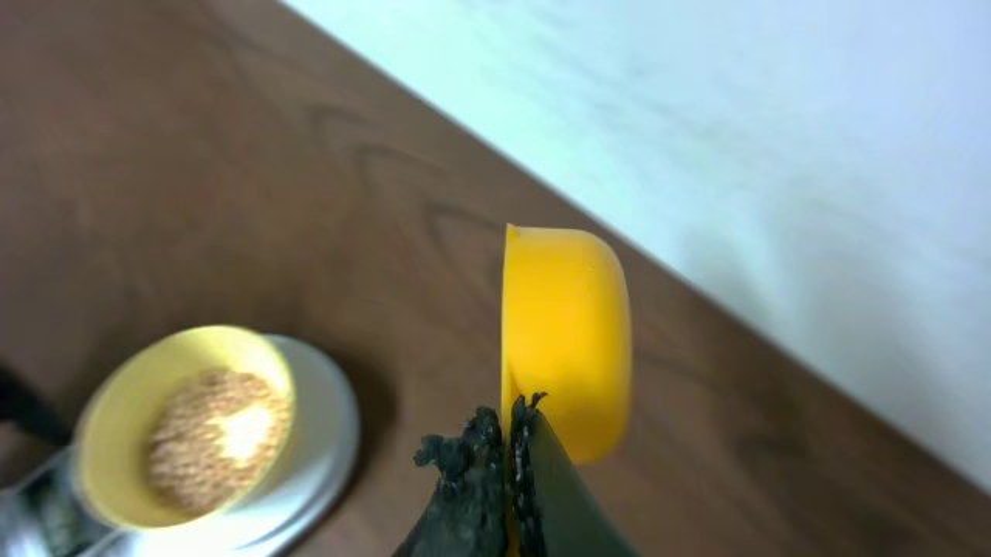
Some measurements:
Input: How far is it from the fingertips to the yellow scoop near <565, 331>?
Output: about 3 cm
